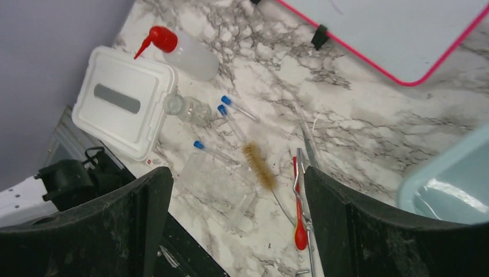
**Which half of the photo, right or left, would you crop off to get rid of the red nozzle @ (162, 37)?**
left

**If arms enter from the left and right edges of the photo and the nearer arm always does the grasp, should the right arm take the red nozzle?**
no

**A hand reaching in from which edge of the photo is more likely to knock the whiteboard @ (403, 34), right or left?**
right

